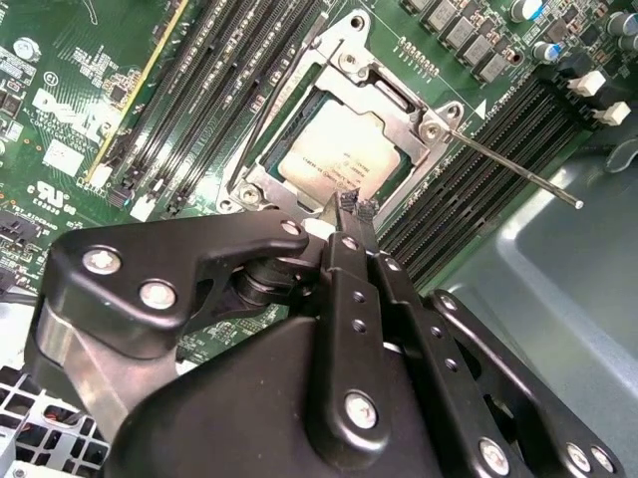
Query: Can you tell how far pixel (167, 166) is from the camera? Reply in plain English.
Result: The distance from the camera to pixel (167, 166) is 6.6 in.
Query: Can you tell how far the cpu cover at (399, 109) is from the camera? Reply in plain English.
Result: The distance from the camera to the cpu cover at (399, 109) is 6.4 in.
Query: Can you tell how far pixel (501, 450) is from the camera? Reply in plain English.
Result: The distance from the camera to pixel (501, 450) is 2.7 in.
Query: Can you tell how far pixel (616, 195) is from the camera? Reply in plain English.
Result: The distance from the camera to pixel (616, 195) is 6.5 in.
